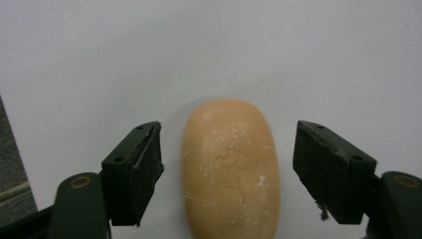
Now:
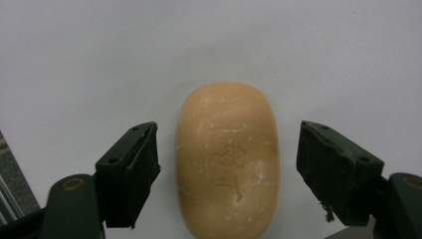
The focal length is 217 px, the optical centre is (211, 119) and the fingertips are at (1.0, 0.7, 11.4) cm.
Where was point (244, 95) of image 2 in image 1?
[241, 107]
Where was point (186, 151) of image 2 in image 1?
[191, 157]
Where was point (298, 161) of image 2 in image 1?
[294, 161]
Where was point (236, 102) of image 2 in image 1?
[234, 112]
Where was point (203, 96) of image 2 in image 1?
[205, 109]
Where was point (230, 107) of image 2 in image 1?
[229, 116]
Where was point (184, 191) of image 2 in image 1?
[190, 197]
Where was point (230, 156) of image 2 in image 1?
[232, 159]
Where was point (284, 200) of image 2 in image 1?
[285, 206]
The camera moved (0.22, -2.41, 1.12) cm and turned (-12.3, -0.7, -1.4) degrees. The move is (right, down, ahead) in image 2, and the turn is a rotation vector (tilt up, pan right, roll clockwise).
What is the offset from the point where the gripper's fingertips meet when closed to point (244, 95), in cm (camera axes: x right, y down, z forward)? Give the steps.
In image 1: (241, 107)
Lens distortion: small
Without the rotation = (241, 107) rotated by (12.3, 0.7, 1.4) degrees = (246, 60)
Shift in y = 60 - 95 = -35 px
Pixels from centre = 60 - 119 = -59 px
Depth = (focal length * move down - pixels from centre * move ahead) / shift = (217 * (-2.41) - (-59) * 1.12) / (-35) = (-522.97 - (-66.08)) / (-35) = -456.89 / (-35) = 13.1 cm
Right of the camera = (x - centre x) * depth / focal length = (244 - 211) * 13.1 / 217 = 2.0 cm
Down from the camera = (y - centre y) * depth / focal length = (95 - 119) * 13.1 / 217 = -1.4 cm
Offset = (right, down, depth) - fingertips = (2.0, -1.4, 13.1) - (1.0, 0.7, 11.4) = (1.0, -2.1, 1.7) cm
Between the fingers? no
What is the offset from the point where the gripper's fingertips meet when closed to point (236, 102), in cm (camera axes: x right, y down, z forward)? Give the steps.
In image 1: (234, 112)
Lens distortion: small
Without the rotation = (234, 112) rotated by (12.3, 0.7, 1.4) degrees = (238, 65)
Shift in y = 65 - 102 = -37 px
Pixels from centre = 65 - 119 = -54 px
Depth = (focal length * move down - pixels from centre * move ahead) / shift = (217 * (-2.41) - (-54) * 1.12) / (-37) = (-522.97 - (-60.48)) / (-37) = -462.49 / (-37) = 12.5 cm
Right of the camera = (x - centre x) * depth / focal length = (236 - 211) * 12.5 / 217 = 1.4 cm
Down from the camera = (y - centre y) * depth / focal length = (102 - 119) * 12.5 / 217 = -1.0 cm
Offset = (right, down, depth) - fingertips = (1.4, -1.0, 12.5) - (1.0, 0.7, 11.4) = (0.4, -1.7, 1.1) cm
Between the fingers? no
